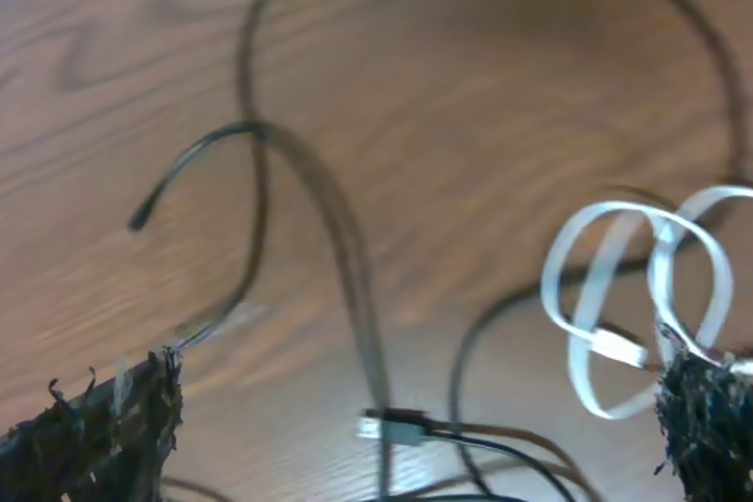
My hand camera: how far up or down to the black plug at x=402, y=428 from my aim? 16.4 cm down.
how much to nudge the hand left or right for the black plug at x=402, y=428 0.5 cm to the left.
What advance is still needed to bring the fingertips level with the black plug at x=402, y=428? 15.0 cm.
